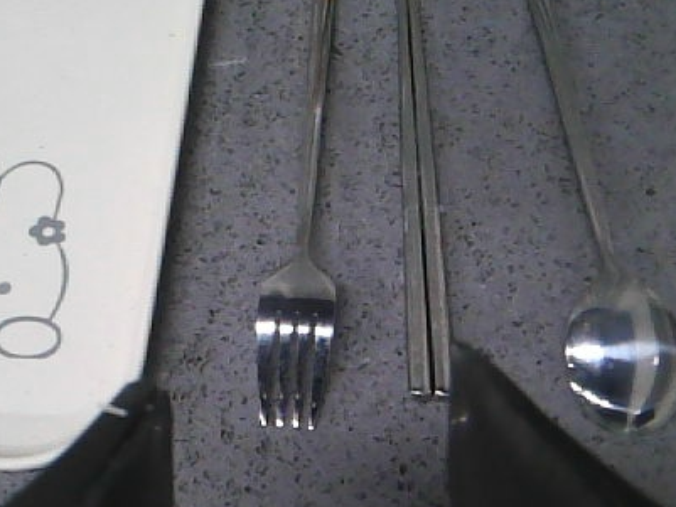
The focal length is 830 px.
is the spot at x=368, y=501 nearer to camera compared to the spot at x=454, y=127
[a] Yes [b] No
a

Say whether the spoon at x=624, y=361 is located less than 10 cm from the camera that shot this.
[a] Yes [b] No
b

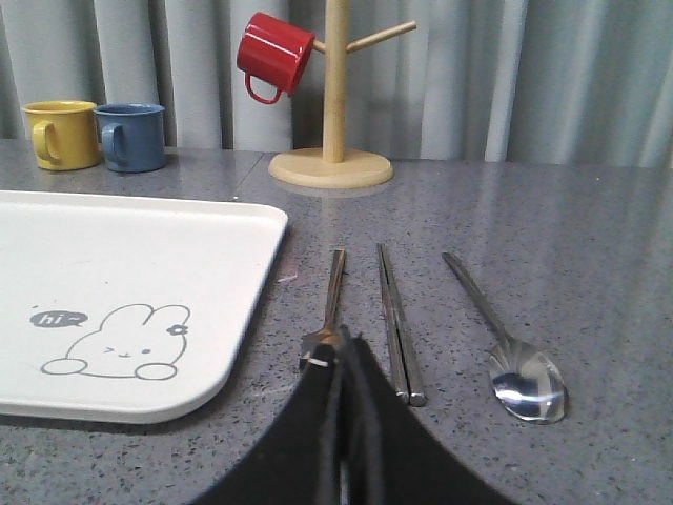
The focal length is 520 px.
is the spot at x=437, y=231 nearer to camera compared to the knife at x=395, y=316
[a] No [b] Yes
a

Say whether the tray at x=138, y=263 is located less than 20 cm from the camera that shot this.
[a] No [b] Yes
a

